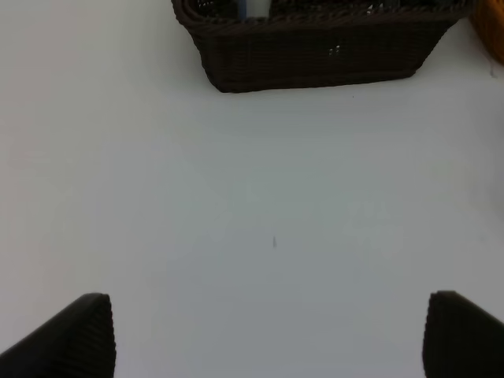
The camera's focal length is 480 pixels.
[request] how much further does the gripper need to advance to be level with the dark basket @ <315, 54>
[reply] 0.409 m
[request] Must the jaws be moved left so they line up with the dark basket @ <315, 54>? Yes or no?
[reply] No
